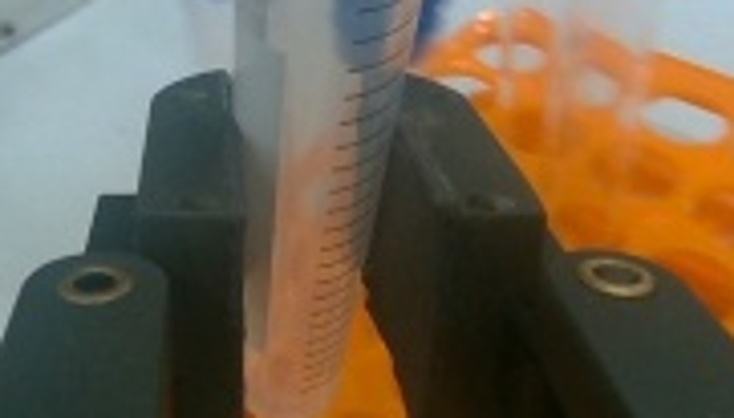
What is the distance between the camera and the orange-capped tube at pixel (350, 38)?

~70 millimetres

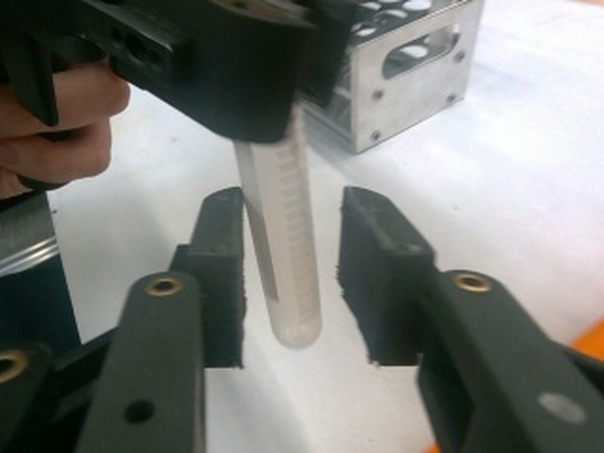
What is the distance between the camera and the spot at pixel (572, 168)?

~253 millimetres

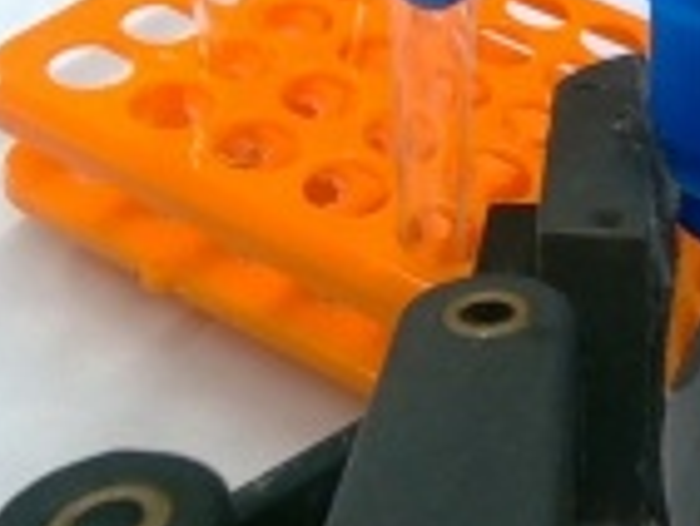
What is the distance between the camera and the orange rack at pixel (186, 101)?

~253 millimetres

